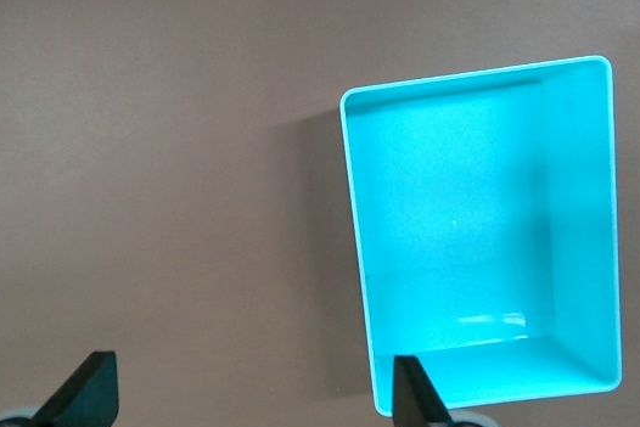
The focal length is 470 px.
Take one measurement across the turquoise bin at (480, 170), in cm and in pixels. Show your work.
Physical size ~ 25.2 cm
Opposite edges: (358, 251), (614, 222)
Size in pixels = sqrt((614 - 358)**2 + (251 - 222)**2) = 258 px
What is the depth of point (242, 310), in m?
0.560
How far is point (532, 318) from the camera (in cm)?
55.1
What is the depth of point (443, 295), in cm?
55.1
